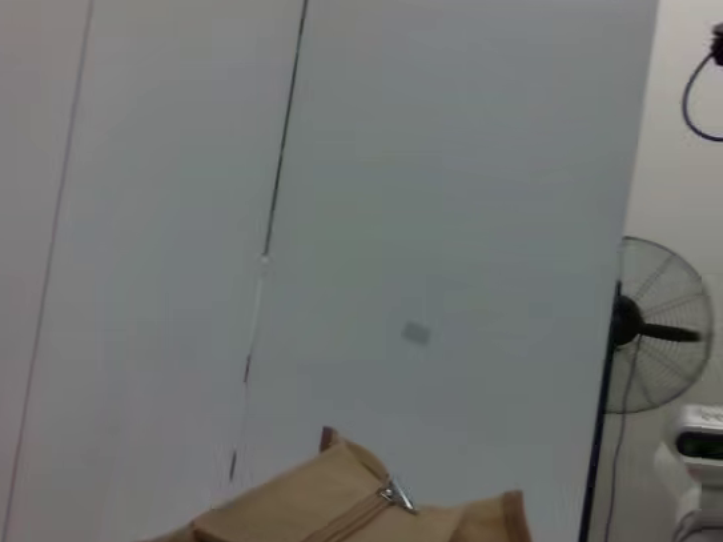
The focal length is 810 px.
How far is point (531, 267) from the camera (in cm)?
90.4
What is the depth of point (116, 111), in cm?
68.4
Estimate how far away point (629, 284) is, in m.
2.548
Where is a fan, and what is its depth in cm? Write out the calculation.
Position in the image: (662, 322)
Endpoints: (656, 406), (667, 249)
Size in the image = sqrt((667 - 656)**2 + (406 - 249)**2) = 157 px
True size ~ 49.2 cm
Depth = focal length * true size / size in the image = 810 * 49.2 / 157 = 253.8 cm
